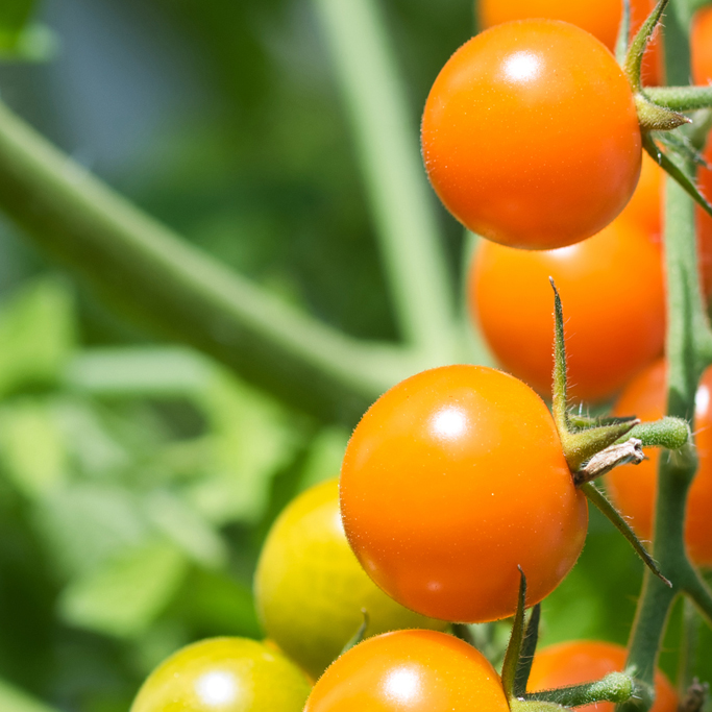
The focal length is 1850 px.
Operator: Along the viewing direction, how far away is the surface at (x=578, y=8)? Use a full sentence.
Robot: The surface at (x=578, y=8) appears at a camera distance of 25.3 centimeters.
Operator: Can you tell how far the surface at (x=569, y=603) is from the camera? Use a full sentence.
Robot: Along the camera's viewing axis, the surface at (x=569, y=603) is 27.1 centimeters out.
Operator: How far away does the ripe cherry tomato at (x=461, y=495) sit from the point where this was shot? Use a full sentence.
Robot: The estimated depth of the ripe cherry tomato at (x=461, y=495) from the camera is 19.2 centimeters.
Operator: Out of the surface at (x=28, y=183) and the surface at (x=392, y=534), which one is the farther away? Use a full sentence.
Robot: In terms of distance to the camera, between the surface at (x=28, y=183) and the surface at (x=392, y=534) the larger belongs to the surface at (x=28, y=183).
Operator: How distant is the ripe cherry tomato at (x=461, y=495) from the surface at (x=28, y=183)? Use a full sentence.
Robot: The 3D distance between the surface at (x=28, y=183) and the ripe cherry tomato at (x=461, y=495) comes to 12.4 centimeters.
